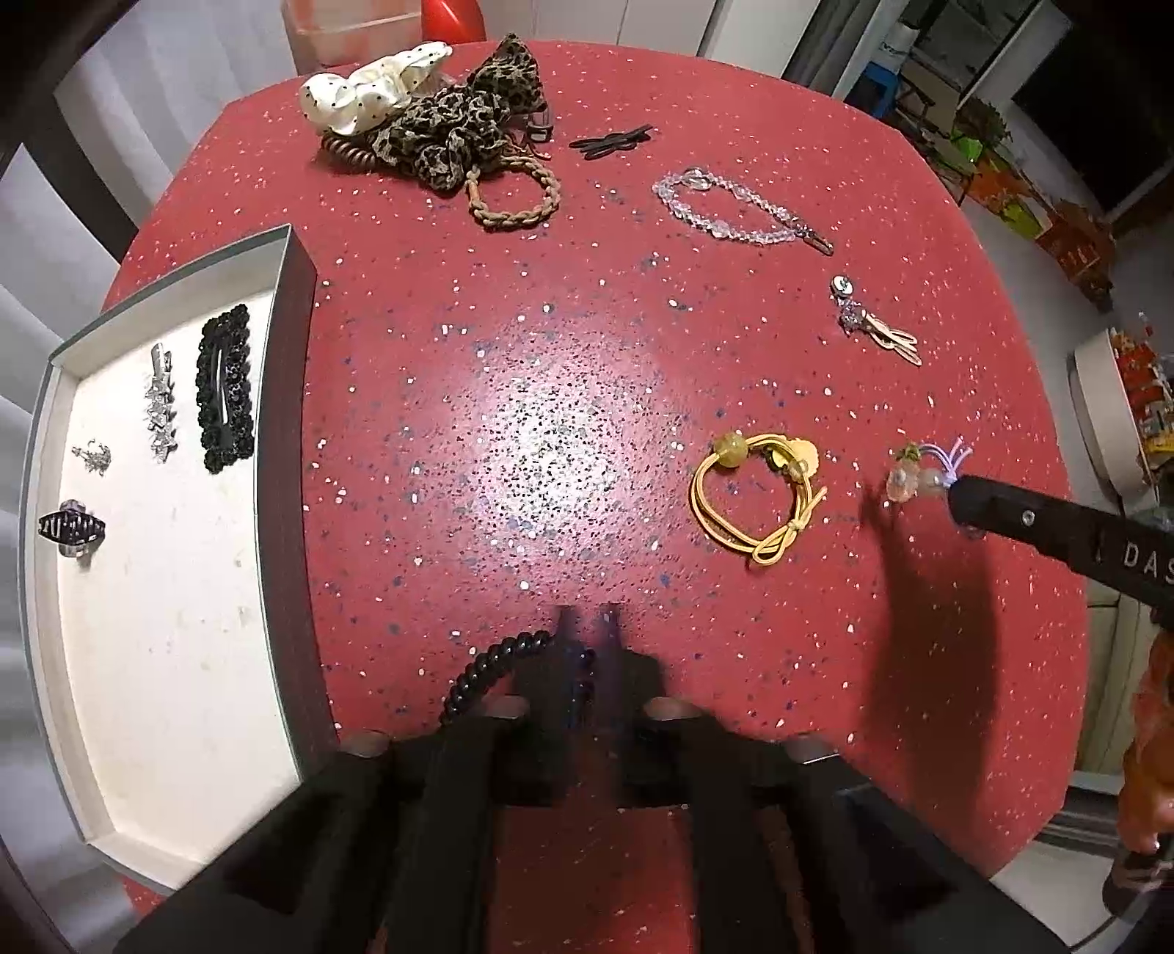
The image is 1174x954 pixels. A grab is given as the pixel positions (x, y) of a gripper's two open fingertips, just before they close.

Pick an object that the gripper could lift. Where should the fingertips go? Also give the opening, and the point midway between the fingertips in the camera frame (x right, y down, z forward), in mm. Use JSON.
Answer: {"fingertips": [[656, 492], [839, 482]], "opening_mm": 86, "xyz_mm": [67, -5, 170]}

